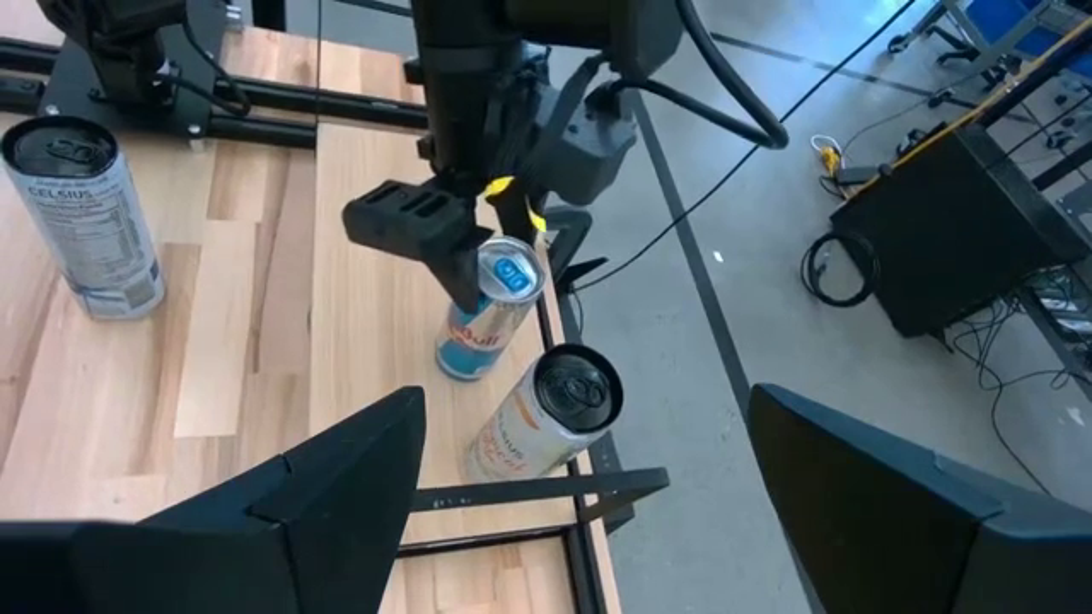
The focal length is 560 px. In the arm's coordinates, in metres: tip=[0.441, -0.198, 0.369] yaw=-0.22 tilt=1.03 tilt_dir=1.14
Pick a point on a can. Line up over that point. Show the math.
Can: at (65, 164)
Going straight down, the gripper lands: below the picture
Gap right in the picture ≈ -0.238 m
Gap up in the picture ≈ 0.207 m
Picture right, in the arm's axes = (cos(yaw), sin(yaw)) = (cos(-0.22), sin(-0.22)) = (0.976, -0.218)
Picture up, in the arm's axes = (-sin(yaw), cos(yaw)) = (0.218, 0.976)
Move = gap right × picture right + gap up × picture up = -0.238 × (0.976, -0.218) + 0.207 × (0.218, 0.976) = (-0.187, 0.254) m
New position = tip + move = (0.441, -0.198) + (-0.187, 0.254) = (0.254, 0.056) m
Length of the move = √((-0.187)² + 0.254²) = 0.315 m
Already lined up (within 0.02 m)? 0.315 ≥ 0.02, so no
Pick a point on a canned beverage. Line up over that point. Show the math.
Canned beverage: at (475, 333)
Going straight down, the gripper lands: below the picture
Gap right in the picture ≈ 0.023 m
Gap up in the picture ≈ 0.173 m
Picture right, in the arm's axes = (cos(yaw), sin(yaw)) = (cos(-0.22), sin(-0.22)) = (0.976, -0.218)
Picture up, in the arm's axes = (-sin(yaw), cos(yaw)) = (0.218, 0.976)
Move = gap right × picture right + gap up × picture up = 0.023 × (0.976, -0.218) + 0.173 × (0.218, 0.976) = (0.060, 0.164) m
New position = tip + move = (0.441, -0.198) + (0.060, 0.164) = (0.501, -0.034) m
Length of the move = √(0.060² + 0.164²) = 0.175 m
Already lined up (within 0.02 m)? 0.175 ≥ 0.02, so no
